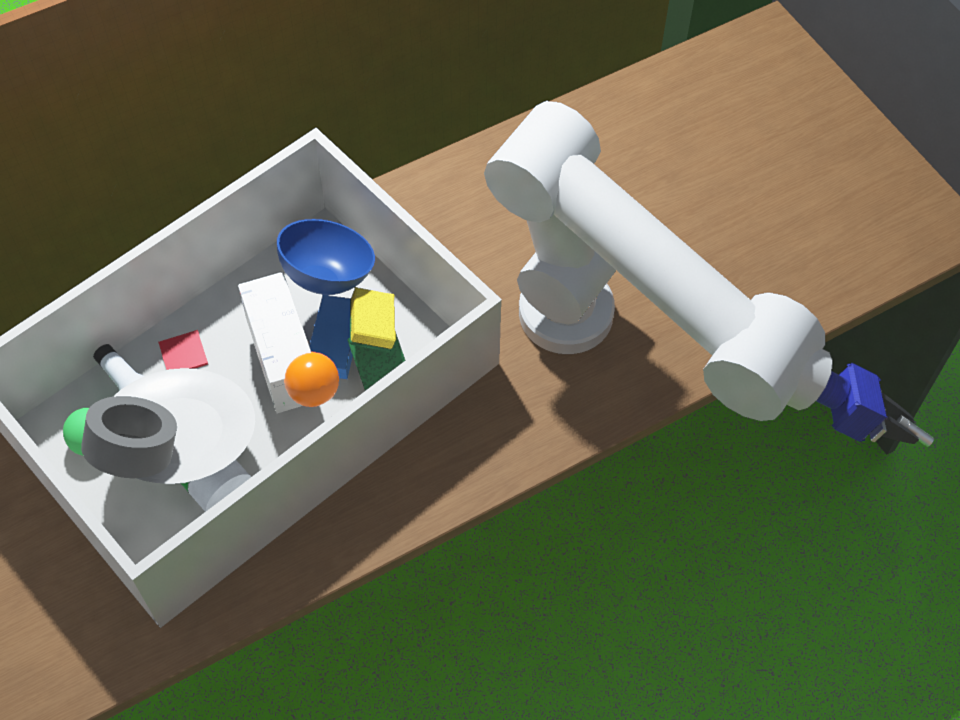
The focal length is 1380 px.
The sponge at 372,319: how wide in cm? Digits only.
6
